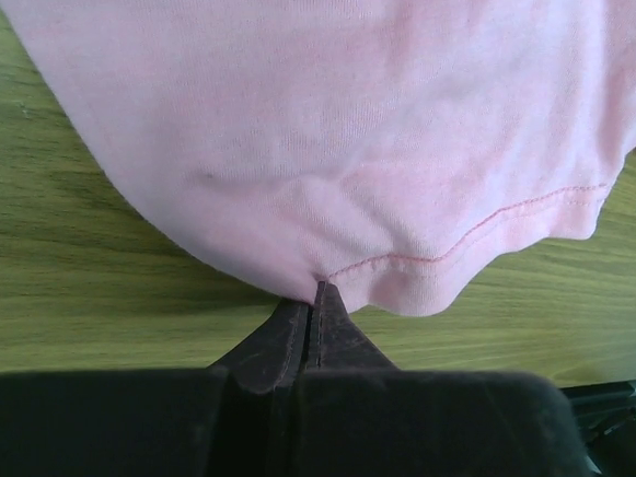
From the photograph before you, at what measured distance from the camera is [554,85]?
0.131 meters

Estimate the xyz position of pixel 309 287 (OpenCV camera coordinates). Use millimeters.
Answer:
(-3, 15, 135)

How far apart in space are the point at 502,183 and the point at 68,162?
0.130 meters

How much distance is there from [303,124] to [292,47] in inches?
0.71

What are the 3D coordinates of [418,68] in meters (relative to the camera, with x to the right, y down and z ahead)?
(0.026, -0.044, 0.110)

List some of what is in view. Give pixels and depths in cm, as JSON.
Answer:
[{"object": "sleeve", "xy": [339, 118], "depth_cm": 11.1}]

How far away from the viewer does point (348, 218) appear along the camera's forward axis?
13.3cm

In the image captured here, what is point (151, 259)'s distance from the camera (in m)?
0.121

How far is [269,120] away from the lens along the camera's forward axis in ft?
0.349

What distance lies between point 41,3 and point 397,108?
0.267 ft

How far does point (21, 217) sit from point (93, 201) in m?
0.016

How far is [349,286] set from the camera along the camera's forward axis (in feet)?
0.497

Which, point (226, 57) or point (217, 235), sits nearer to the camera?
point (226, 57)

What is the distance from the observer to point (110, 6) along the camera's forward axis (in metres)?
0.084

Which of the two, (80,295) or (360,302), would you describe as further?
(360,302)

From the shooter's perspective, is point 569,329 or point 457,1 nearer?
point 457,1

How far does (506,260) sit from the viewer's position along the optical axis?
18.2cm

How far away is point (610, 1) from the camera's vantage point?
120mm
